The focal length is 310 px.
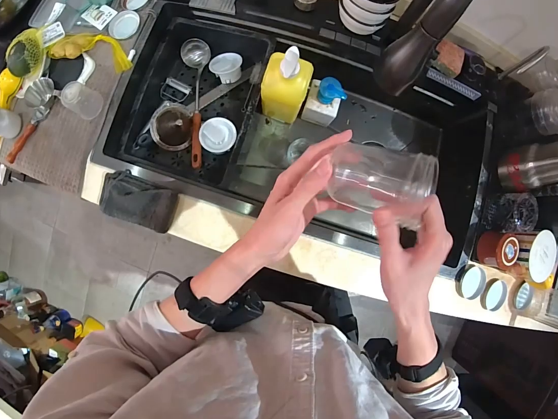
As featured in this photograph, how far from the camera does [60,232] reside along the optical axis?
1.23 m

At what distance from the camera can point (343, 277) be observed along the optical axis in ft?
1.79

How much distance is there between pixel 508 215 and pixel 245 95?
1.959 ft

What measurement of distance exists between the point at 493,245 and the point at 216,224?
0.56 m

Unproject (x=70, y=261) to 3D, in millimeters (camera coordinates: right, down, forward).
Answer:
(-932, 260, 1184)

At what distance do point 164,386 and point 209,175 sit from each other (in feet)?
1.47

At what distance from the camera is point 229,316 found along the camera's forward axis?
1.158ft

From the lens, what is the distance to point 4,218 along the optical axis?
47.40 inches

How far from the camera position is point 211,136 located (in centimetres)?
58.0

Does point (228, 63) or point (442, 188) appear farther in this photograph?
point (442, 188)

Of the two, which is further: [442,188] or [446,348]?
[446,348]

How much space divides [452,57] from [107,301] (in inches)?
59.62

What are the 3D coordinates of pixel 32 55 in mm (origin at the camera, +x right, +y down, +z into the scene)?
(-448, -279, 393)

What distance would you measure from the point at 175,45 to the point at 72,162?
33.3cm

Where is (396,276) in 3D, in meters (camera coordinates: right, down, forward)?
(0.113, 0.064, 0.281)

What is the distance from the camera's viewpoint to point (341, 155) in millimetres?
323

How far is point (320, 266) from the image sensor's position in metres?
0.54

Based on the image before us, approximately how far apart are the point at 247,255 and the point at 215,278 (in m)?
0.04

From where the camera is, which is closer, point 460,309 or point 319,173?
point 319,173

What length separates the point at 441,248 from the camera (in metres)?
0.28

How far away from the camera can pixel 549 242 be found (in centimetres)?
45.9

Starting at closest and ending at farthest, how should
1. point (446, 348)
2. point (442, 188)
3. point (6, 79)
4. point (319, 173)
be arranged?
point (319, 173), point (6, 79), point (442, 188), point (446, 348)

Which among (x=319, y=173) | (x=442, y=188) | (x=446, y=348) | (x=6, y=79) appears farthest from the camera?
(x=446, y=348)
